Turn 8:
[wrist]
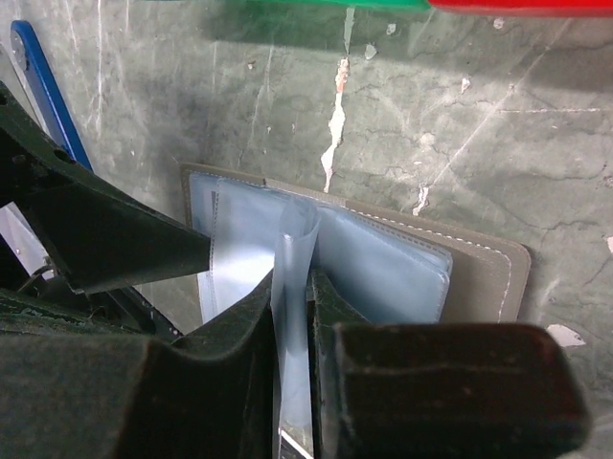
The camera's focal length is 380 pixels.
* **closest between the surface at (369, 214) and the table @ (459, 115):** The table @ (459, 115).
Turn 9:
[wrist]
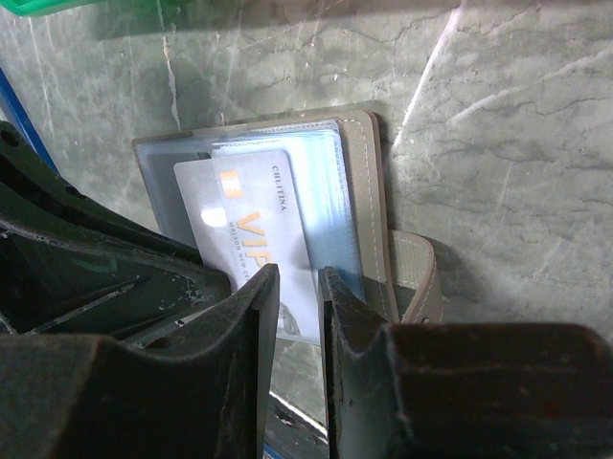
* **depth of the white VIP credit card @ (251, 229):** 15.9 centimetres.
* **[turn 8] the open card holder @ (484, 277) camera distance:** 10.9 centimetres.
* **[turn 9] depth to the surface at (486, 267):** 11.3 centimetres.
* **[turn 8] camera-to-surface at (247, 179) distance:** 16.6 centimetres.
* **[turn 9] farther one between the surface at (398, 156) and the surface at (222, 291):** The surface at (222, 291).
